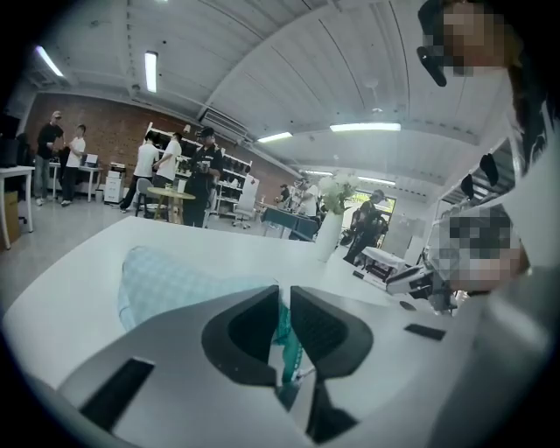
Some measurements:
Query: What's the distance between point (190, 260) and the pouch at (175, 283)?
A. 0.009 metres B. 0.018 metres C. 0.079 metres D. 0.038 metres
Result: C.
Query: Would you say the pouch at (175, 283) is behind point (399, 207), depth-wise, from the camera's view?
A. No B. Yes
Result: A.
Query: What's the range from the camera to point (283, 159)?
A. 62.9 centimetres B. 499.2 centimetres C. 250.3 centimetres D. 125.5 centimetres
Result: B.
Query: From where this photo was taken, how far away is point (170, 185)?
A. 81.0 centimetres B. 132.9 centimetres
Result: B.
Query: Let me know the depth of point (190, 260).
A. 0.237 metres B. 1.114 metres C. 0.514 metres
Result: A.
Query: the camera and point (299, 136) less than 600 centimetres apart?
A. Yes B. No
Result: A.
